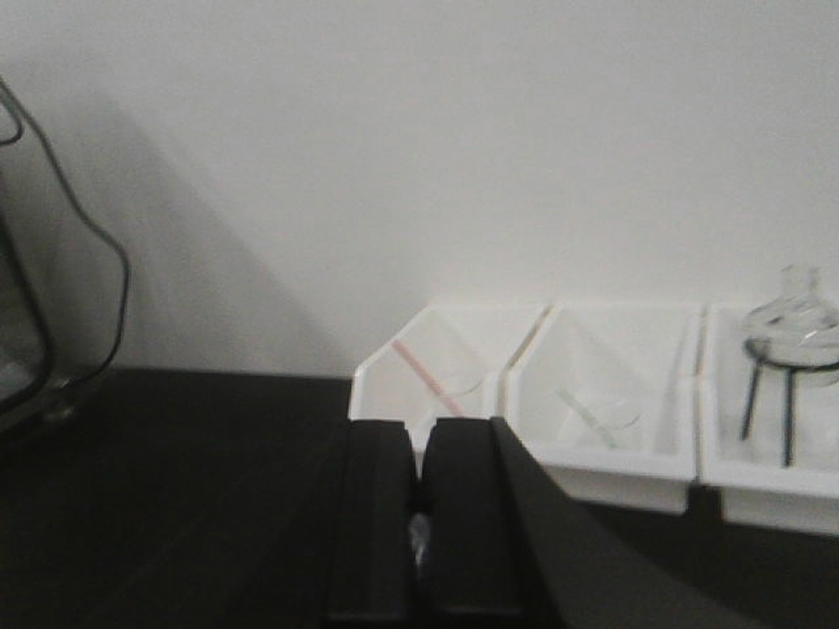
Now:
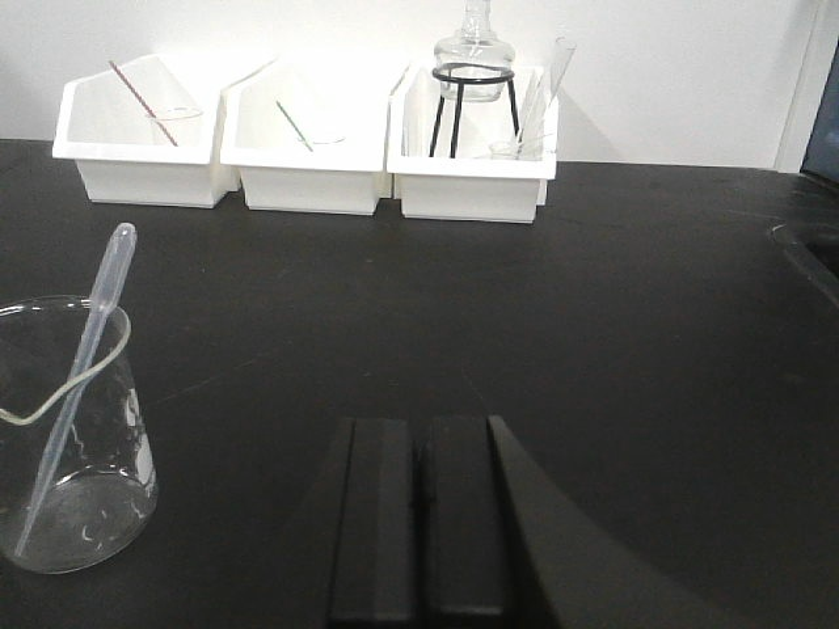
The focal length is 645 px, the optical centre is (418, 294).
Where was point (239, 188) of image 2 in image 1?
hidden
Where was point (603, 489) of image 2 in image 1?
out of view
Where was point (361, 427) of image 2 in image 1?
on the gripper
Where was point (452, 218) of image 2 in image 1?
[787, 533]
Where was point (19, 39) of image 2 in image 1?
[319, 298]
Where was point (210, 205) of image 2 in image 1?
hidden
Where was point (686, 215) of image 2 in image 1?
out of view
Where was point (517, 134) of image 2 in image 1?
out of view
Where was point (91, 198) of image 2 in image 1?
hidden
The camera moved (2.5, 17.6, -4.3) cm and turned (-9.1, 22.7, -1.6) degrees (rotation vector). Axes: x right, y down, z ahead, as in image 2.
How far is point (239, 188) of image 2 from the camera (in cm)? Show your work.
Same point in image 1: hidden, so can't triangulate
Depth by eye ~ 68.6 cm
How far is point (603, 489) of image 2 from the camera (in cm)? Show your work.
Same point in image 1: out of view, so can't triangulate
Depth by eye ~ 32.6 cm
